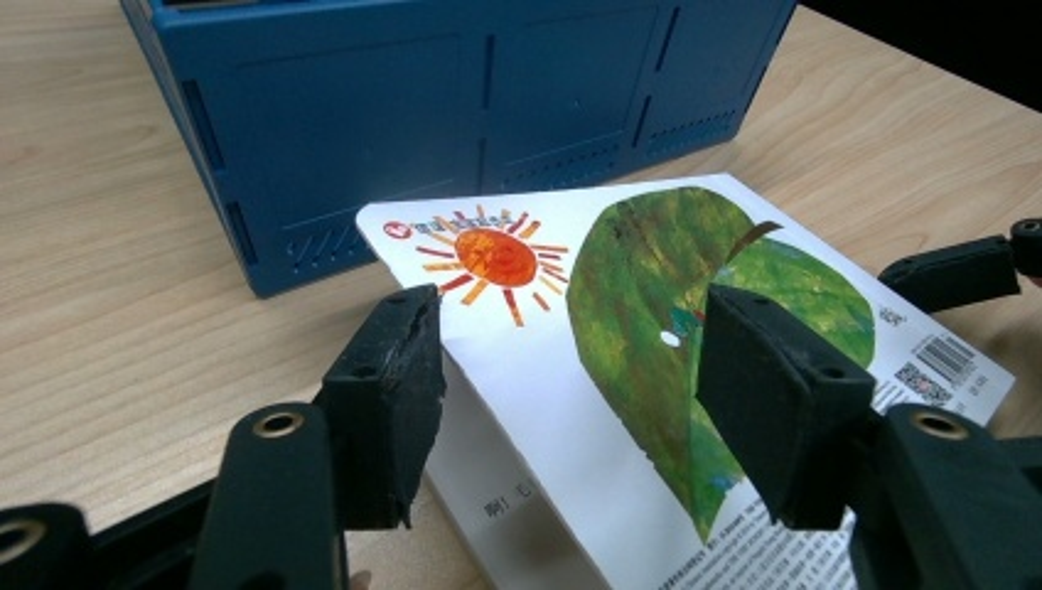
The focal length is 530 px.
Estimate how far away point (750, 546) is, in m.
0.093
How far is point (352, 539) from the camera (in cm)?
13.3
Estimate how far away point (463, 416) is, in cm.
15.9
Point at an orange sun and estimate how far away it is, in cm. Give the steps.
Location: (500, 261)
Opposite edges: (427, 231), (562, 286)
Apparent size = √((562 − 427)² + (286 − 231)²) = 146 px
Physical size ≈ 4.3 cm
Distance = focal length × physical size ÷ apparent size = 530 × 4.3 ÷ 146 = 15.6 cm
